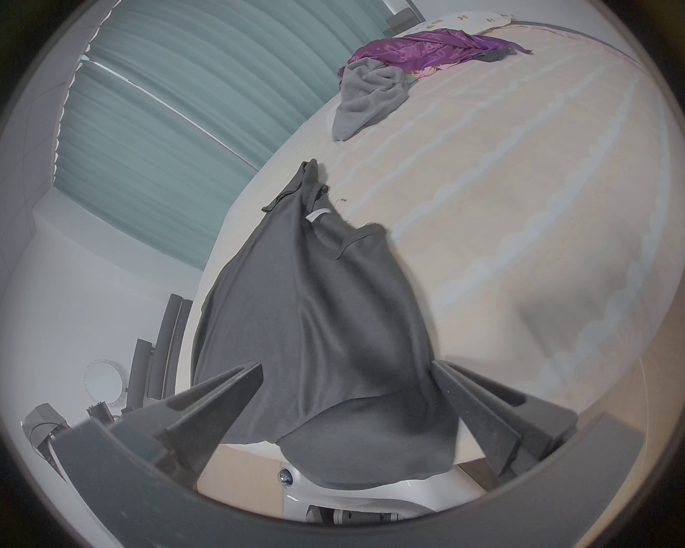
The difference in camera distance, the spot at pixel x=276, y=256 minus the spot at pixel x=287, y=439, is 16.5 centimetres.
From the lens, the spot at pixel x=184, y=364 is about 50.7 centimetres away.
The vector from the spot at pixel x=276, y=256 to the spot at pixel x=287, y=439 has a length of 24.8 centimetres.
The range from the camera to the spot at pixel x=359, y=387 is 11.7 centimetres.
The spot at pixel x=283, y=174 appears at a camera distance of 53.1 centimetres.
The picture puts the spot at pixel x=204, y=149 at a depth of 112.9 centimetres.
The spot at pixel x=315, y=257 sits 22.0 centimetres from the camera.
